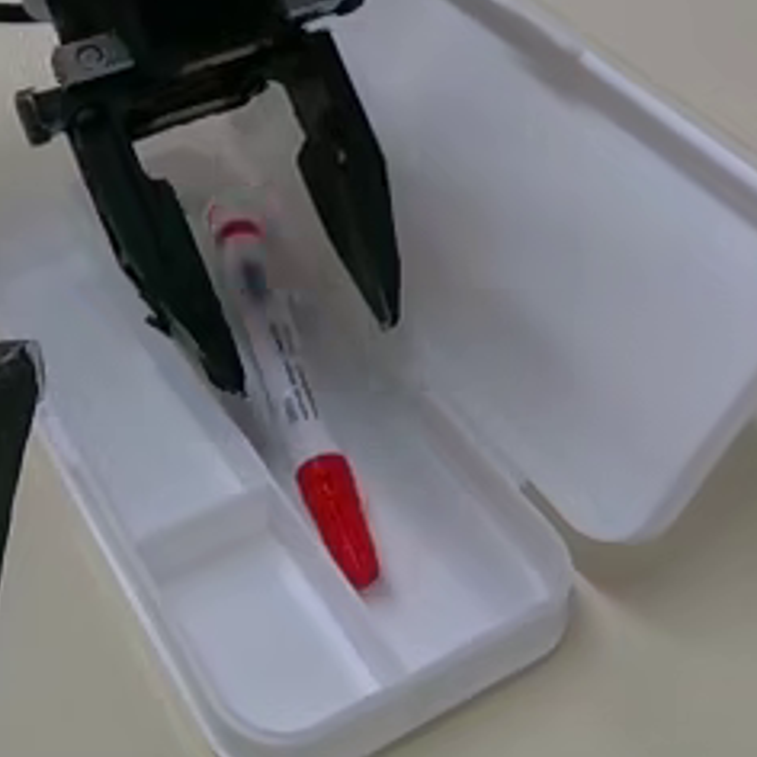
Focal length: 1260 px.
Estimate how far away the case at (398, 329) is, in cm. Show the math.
Physical size: about 17.3 cm
Edges: (106, 555), (674, 116)
Size in the image = sqrt((674 - 106)^2 + (555 - 116)^2) = 718 px
Distance = focal length * physical size / size in the image = 1260 * 17.3 / 718 = 30.4 cm
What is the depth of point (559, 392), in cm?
31.3
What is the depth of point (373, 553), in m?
0.300
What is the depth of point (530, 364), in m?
0.321
